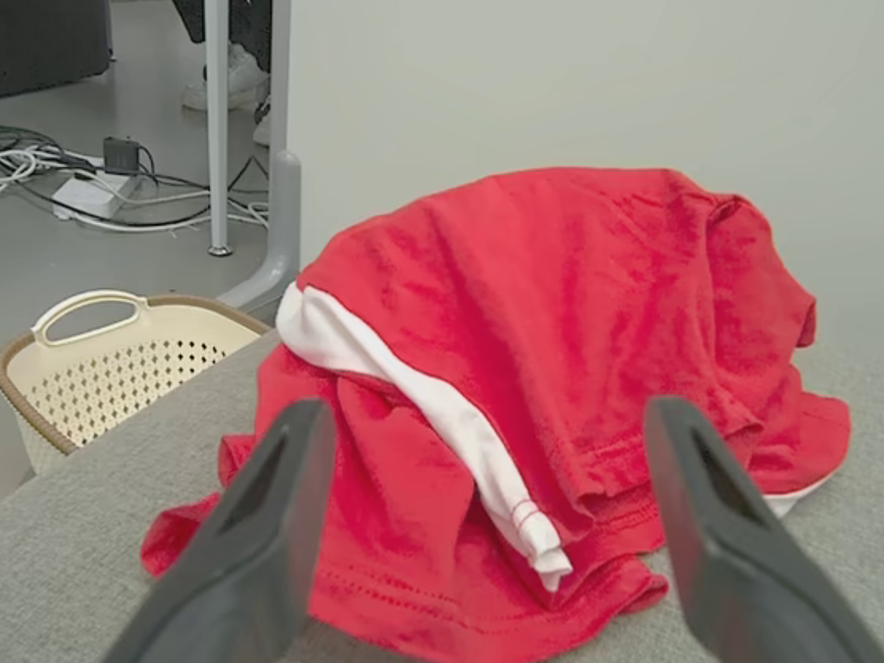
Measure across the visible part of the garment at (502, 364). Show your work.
Physical span ≈ 17.2 cm
Edges: (395, 210), (663, 595)
Span in the image = √((663 − 395)² + (595 − 210)²) = 469 px
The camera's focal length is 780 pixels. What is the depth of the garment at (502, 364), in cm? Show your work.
Distance from the camera = focal length × physical span / span in the image = 780 × 17.2 / 469 = 28.6 cm
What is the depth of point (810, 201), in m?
0.760
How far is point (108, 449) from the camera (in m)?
0.310
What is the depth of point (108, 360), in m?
0.757
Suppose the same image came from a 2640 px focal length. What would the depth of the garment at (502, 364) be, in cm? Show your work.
Distance from the camera = focal length × physical span / span in the image = 2640 × 17.2 / 469 = 96.8 cm
